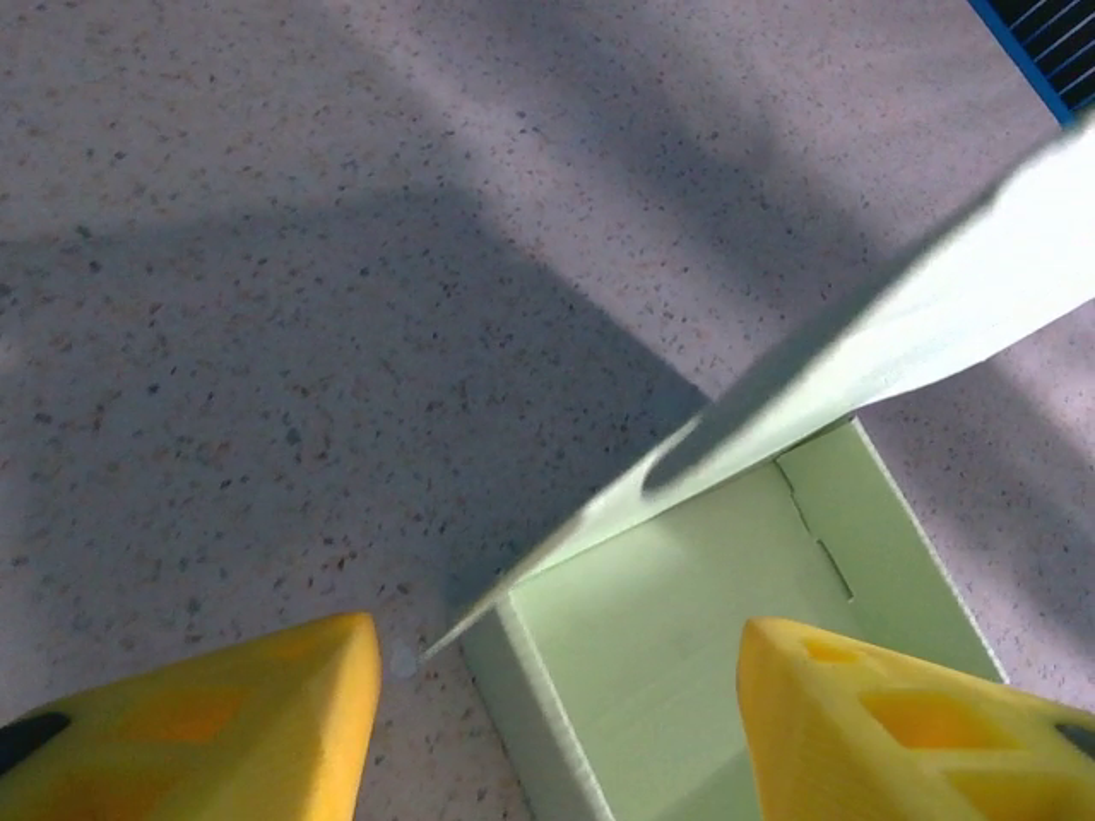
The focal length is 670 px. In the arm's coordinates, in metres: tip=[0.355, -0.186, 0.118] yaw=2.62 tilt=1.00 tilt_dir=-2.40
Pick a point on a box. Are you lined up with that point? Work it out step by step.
Box: at (685, 633)
Spot straight below the gripper: (392, 691)
Gap right in the image ~ 0.095 m
Gap up in the image ~ 0.021 m
Image right, in the arm's axes = (cos(yaw), sin(yaw)) = (cos(2.62), sin(2.62)) = (-0.867, 0.498)
Image up, in the arm's axes = (-sin(yaw), cos(yaw)) = (-0.498, -0.867)
Move = gap right * image right + gap up * image up = 0.095 * (-0.867, 0.498) + 0.021 * (-0.498, -0.867) = (-0.093, 0.029) m
New position = tip + move = (0.355, -0.186) + (-0.093, 0.029) = (0.262, -0.157) m
Length of the move = sqrt((-0.093)**2 + 0.029**2) = 0.097 m
Lined up (within 0.02 m)? 0.097 >= 0.02, so no
